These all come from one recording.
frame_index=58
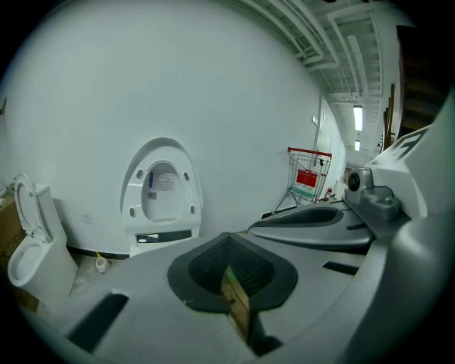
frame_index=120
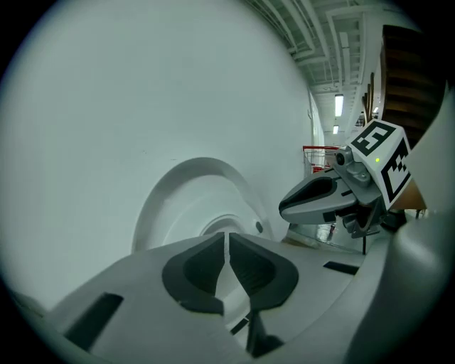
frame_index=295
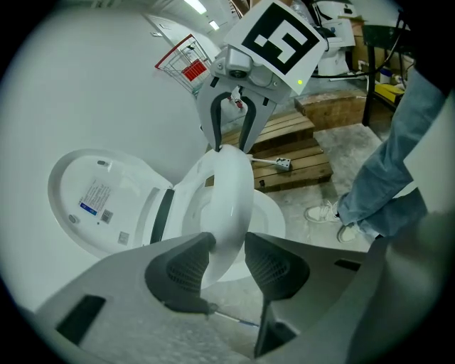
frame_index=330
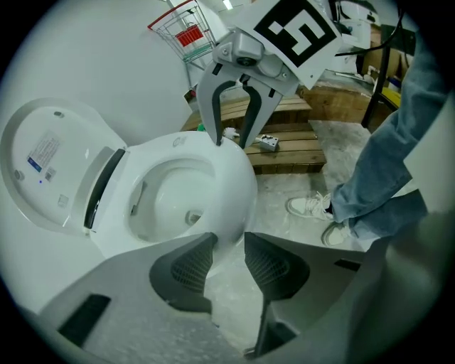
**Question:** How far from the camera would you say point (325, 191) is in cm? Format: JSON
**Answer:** {"value_cm": 46.2}

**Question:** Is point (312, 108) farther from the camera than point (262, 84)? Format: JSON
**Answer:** {"value": true}

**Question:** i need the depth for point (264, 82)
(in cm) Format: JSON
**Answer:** {"value_cm": 8.8}

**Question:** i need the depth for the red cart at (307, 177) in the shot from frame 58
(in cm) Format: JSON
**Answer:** {"value_cm": 105.4}

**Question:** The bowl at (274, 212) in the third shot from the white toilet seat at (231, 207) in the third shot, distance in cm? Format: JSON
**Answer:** {"value_cm": 26.1}

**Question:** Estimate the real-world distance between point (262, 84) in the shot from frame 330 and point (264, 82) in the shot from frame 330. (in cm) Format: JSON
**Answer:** {"value_cm": 0.4}

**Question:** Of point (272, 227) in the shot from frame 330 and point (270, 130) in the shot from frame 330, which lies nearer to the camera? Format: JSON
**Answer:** {"value": "point (272, 227) in the shot from frame 330"}

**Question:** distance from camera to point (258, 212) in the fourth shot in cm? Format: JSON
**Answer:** {"value_cm": 53.9}

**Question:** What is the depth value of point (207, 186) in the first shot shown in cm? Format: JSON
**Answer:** {"value_cm": 77.9}

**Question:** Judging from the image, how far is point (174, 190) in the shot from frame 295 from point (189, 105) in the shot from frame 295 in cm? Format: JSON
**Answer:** {"value_cm": 101.6}

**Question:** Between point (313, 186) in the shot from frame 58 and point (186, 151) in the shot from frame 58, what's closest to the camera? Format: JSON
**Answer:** {"value": "point (186, 151) in the shot from frame 58"}

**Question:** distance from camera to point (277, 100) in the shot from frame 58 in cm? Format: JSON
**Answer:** {"value_cm": 87.5}

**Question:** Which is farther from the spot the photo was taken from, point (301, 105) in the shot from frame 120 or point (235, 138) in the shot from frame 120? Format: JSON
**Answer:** {"value": "point (301, 105) in the shot from frame 120"}

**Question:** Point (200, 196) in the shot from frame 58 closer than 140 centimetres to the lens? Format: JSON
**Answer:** {"value": true}

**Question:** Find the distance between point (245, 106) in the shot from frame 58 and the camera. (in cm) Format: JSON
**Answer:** {"value_cm": 74.4}

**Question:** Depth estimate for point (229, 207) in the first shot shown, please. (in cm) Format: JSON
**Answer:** {"value_cm": 93.6}

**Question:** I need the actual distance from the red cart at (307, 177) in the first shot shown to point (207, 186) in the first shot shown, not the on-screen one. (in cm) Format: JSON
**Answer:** {"value_cm": 108.6}

